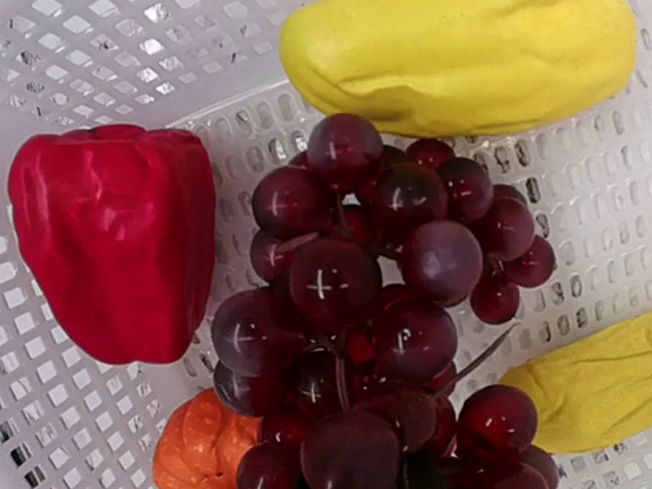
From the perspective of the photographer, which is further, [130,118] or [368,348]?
[130,118]

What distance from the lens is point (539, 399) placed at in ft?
0.512

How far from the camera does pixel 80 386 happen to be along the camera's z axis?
0.551ft

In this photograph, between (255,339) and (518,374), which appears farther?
(518,374)

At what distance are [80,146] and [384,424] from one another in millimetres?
116

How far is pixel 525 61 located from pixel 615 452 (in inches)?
6.98

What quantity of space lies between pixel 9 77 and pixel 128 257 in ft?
0.228

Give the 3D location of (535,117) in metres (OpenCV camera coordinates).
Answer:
(0.063, -0.038, 0.125)

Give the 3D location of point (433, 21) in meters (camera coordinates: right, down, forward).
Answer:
(0.029, -0.061, 0.113)

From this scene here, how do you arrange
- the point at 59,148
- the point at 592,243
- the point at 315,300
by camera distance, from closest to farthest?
the point at 315,300 → the point at 59,148 → the point at 592,243

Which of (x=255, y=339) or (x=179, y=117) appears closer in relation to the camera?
(x=255, y=339)

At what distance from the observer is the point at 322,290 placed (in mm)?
100

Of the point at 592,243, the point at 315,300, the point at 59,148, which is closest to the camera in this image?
the point at 315,300

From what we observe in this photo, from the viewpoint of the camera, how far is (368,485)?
67 millimetres

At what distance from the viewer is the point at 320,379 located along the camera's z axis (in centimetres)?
11.4

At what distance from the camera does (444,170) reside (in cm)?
13.3

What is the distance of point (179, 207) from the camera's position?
139 mm

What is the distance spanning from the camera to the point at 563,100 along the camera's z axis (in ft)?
0.389

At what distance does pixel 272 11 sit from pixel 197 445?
15.5cm

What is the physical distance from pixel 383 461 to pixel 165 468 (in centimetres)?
13.0

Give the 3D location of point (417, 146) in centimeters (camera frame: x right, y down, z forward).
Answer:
(2.9, -3.1, 14.0)

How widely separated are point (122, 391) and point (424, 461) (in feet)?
0.513

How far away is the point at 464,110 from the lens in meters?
0.125
